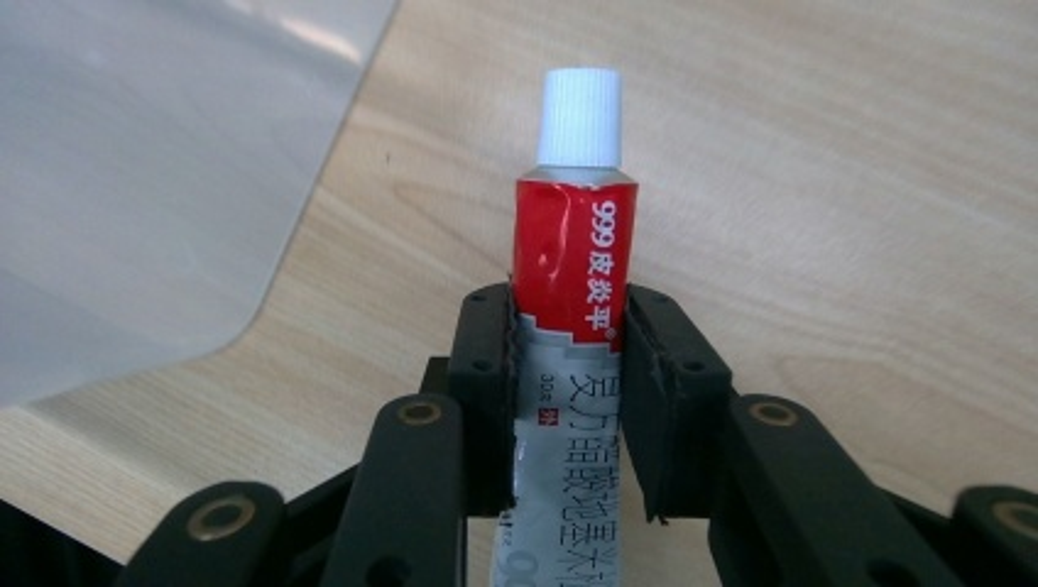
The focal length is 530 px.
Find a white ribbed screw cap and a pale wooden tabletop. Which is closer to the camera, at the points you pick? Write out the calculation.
White ribbed screw cap: at (581, 116), depth ≈ 9.2 cm
Pale wooden tabletop: at (836, 184), depth ≈ 13.3 cm
Comparison: 9.2 < 13.3
Closer to the camera: white ribbed screw cap
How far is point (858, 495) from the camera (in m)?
0.056
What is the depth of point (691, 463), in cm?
7.8
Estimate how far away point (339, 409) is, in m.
0.151
